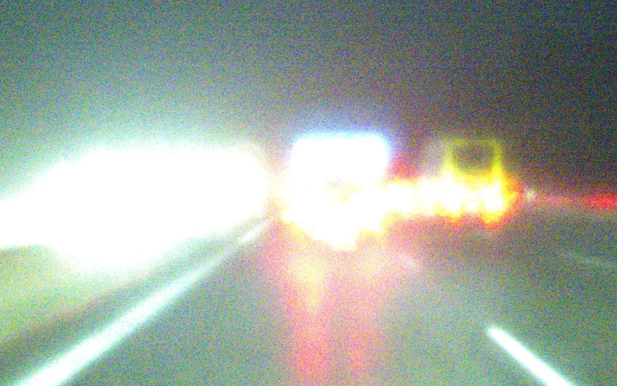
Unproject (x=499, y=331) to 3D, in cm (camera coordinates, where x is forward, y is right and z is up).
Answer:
(1470, 199, -143)

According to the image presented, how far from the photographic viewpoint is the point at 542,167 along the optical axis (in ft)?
227

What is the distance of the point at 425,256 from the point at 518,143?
4141 cm

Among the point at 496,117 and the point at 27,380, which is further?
the point at 496,117

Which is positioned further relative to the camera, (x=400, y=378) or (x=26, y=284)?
(x=26, y=284)

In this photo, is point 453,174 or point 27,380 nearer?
point 27,380

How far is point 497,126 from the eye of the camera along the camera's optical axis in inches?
2731

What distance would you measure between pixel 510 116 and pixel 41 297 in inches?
2182

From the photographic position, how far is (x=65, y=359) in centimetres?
1223

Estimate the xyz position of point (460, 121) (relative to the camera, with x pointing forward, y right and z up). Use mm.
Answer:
(69471, 7463, 3473)

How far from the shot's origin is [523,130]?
6944 cm

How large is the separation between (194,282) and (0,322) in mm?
8928

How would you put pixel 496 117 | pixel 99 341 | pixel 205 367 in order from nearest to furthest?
pixel 205 367 < pixel 99 341 < pixel 496 117

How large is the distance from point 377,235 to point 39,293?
46.3ft

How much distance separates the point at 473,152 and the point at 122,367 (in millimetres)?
58129

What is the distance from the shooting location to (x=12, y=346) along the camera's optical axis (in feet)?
43.7

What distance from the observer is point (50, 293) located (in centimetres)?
1587

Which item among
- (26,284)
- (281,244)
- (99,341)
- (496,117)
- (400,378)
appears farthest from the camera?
(496,117)

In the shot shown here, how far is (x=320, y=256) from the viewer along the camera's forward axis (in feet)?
94.8

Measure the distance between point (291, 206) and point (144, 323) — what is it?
1311cm

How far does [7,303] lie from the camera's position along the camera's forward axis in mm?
13980

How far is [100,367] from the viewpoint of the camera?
40.0 ft

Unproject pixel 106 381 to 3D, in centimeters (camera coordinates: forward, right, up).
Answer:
(1109, -157, -146)
